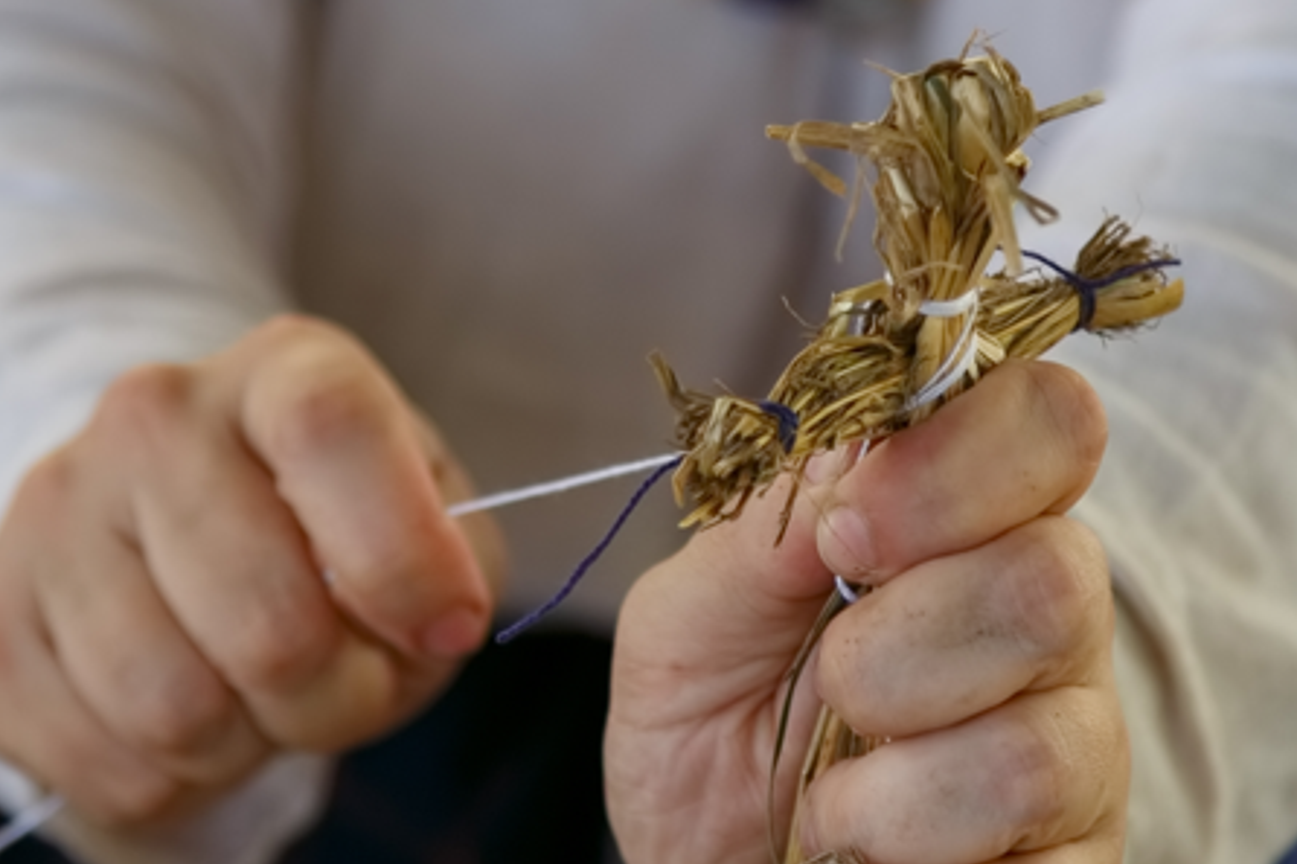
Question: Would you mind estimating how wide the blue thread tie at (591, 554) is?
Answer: 1 millimeter

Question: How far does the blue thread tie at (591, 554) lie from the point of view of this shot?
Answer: 372 millimeters

